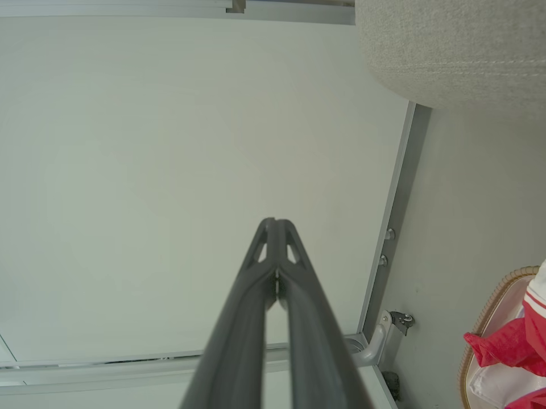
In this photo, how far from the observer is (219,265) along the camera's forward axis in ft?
2.757

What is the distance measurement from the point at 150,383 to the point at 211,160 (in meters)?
0.772

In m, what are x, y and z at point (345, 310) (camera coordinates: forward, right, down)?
(1.006, 0.266, 0.387)

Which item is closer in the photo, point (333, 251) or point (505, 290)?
point (505, 290)

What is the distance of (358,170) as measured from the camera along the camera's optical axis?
30.22 inches

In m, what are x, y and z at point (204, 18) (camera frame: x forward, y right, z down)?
(0.576, -0.137, -0.371)

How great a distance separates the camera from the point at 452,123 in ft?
2.242

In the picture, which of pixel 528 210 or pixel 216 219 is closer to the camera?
pixel 528 210

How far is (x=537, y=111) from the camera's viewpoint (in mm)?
187

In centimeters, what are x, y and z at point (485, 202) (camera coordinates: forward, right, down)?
(58.8, 44.6, -0.5)

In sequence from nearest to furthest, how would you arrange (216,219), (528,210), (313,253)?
(528,210) → (216,219) → (313,253)

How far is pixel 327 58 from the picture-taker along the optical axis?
64.0 centimetres

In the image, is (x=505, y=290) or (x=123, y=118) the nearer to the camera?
(x=505, y=290)

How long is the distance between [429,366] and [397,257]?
336 mm

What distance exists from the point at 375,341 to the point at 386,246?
0.327 m

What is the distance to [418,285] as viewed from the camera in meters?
0.822

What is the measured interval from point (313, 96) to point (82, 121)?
1.713 ft

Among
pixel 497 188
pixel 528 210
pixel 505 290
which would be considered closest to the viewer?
pixel 505 290

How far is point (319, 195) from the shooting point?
30.87 inches

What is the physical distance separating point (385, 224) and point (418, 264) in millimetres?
152

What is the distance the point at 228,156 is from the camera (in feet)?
2.300

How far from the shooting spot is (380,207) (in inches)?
32.67

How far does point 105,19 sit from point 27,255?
64.2 centimetres
